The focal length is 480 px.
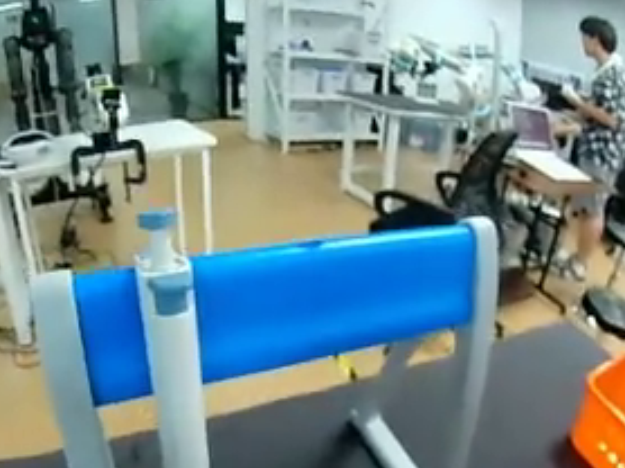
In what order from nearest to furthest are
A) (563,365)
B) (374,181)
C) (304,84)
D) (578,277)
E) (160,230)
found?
(160,230) < (563,365) < (578,277) < (374,181) < (304,84)

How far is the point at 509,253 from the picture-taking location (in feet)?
8.605

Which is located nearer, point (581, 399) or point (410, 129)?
point (581, 399)

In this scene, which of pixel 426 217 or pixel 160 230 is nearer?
pixel 160 230

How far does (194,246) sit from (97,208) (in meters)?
0.868

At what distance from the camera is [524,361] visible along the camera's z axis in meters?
0.643

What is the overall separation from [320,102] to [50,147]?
3.459 metres

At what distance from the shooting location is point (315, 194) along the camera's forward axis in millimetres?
3501

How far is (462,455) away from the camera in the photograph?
358 mm

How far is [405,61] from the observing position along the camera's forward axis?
3188mm

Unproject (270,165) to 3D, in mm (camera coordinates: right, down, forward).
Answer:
(-334, -586, 4059)

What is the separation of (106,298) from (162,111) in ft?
19.083

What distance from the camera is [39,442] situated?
122.7cm

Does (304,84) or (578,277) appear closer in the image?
(578,277)

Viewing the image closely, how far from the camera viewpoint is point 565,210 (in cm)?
245.1

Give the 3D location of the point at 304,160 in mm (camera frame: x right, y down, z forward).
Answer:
(-52, -657, 4290)

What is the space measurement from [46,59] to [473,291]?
2.996 meters

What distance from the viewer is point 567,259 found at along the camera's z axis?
9.143 ft

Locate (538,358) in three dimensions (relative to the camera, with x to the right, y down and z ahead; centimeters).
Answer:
(35.1, 16.3, 65.2)

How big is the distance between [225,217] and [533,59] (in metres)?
5.018

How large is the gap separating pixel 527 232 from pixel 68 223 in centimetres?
274.1

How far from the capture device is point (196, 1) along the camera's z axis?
522.8 cm

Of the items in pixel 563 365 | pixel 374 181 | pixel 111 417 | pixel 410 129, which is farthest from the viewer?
pixel 410 129
